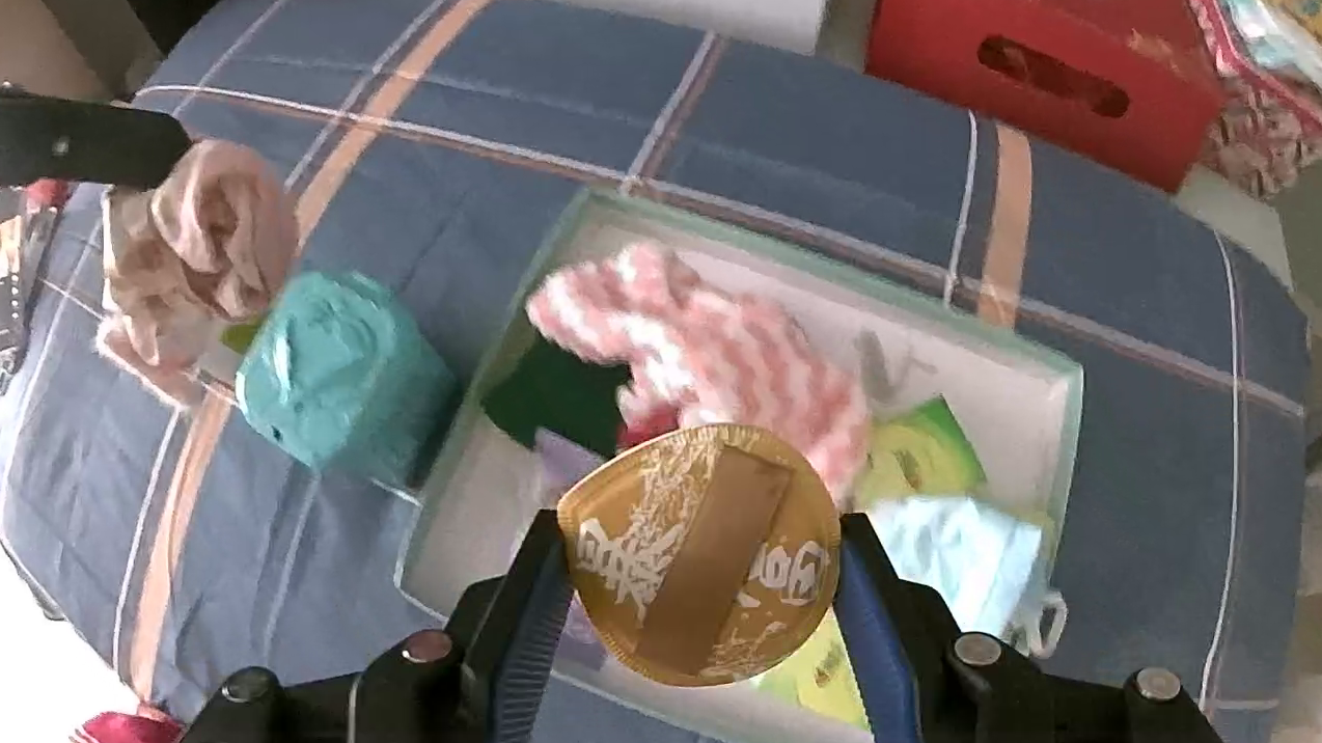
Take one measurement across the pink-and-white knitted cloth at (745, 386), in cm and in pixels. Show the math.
Physical span: about 16.6 cm
Edge pixels: (543, 283), (865, 447)
Span in the image = sqrt((865 - 543)^2 + (447 - 283)^2) = 361 px
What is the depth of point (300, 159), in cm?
38.9
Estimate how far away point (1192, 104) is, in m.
0.41
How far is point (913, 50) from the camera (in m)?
0.47
